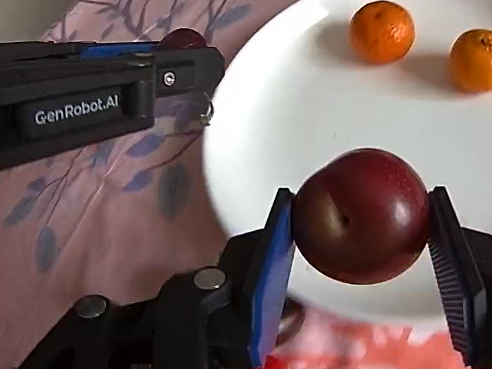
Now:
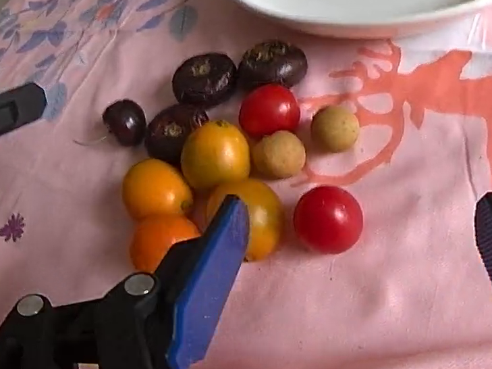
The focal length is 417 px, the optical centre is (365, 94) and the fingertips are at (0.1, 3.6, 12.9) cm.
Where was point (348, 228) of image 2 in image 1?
out of view
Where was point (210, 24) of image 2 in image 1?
[201, 208]
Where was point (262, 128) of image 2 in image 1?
out of view
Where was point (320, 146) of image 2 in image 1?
out of view
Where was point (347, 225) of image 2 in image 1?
out of view
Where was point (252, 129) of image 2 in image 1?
out of view
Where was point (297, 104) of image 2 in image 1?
[291, 368]
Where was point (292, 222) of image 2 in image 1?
out of view
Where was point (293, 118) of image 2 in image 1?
out of view
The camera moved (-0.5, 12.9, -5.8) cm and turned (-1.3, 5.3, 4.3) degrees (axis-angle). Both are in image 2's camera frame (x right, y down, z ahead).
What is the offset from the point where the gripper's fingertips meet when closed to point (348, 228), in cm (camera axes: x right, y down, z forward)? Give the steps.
Match in image 1: out of view, so can't triangulate
Depth by eye: about 16.8 cm
Right of the camera: about -0.7 cm
Down from the camera: about 5.6 cm
Offset = (right, down, depth) - fingertips = (-0.7, 5.6, 16.8) - (0.1, 3.6, 12.9) = (-0.8, 2.0, 3.9) cm
Between the fingers? no
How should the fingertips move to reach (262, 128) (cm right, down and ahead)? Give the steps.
Match in image 1: out of view, so can't triangulate
Depth by eye: about 20.9 cm
Right of the camera = (x - centre x) * depth / focal length = (262 - 365) * 20.9 / 417 = -5.2 cm
Down from the camera = (y - centre y) * depth / focal length = (128 - 94) * 20.9 / 417 = 1.7 cm
Offset = (right, down, depth) - fingertips = (-5.2, 1.7, 20.9) - (0.1, 3.6, 12.9) = (-5.3, -1.9, 8.0) cm
Between the fingers? no
